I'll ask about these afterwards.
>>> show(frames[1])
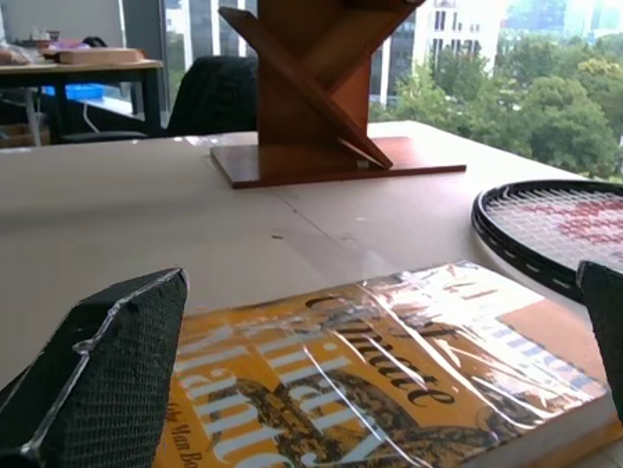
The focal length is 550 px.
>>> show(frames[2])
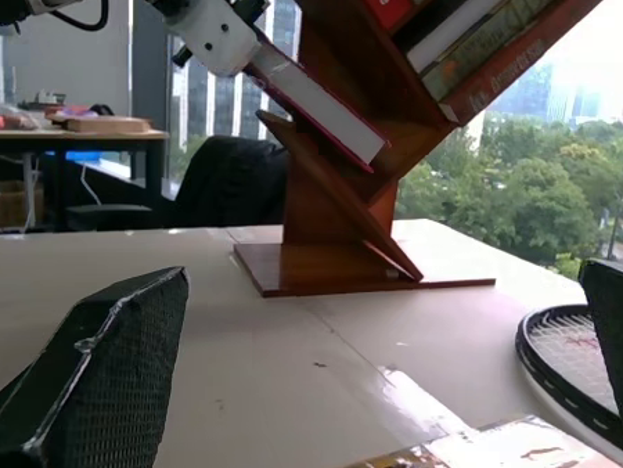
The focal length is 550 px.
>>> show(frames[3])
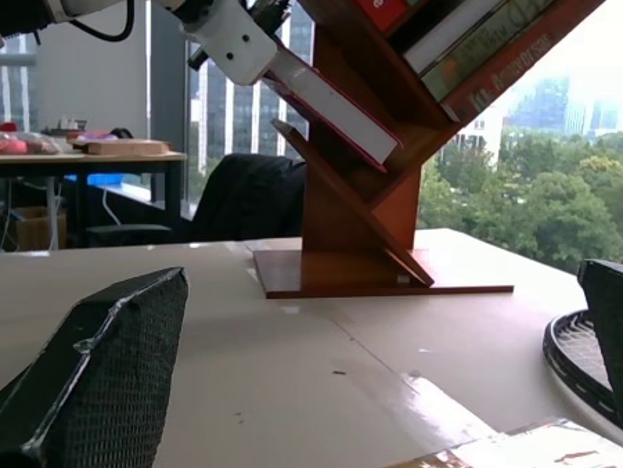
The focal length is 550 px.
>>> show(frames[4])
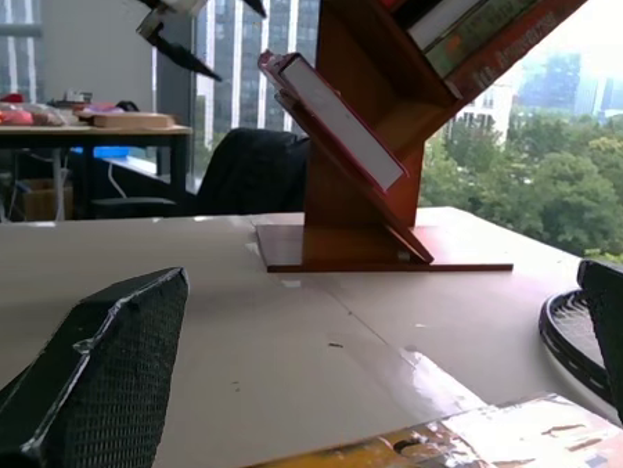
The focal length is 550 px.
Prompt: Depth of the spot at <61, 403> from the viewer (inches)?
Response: 2.5 inches

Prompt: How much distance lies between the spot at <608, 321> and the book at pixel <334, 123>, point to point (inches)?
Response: 17.6 inches

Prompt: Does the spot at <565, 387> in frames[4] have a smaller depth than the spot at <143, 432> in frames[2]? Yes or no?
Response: no

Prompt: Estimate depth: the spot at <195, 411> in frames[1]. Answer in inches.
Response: 8.5 inches

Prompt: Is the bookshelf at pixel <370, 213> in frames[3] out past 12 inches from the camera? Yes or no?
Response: yes

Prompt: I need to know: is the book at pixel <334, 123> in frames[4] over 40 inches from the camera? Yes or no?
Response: no

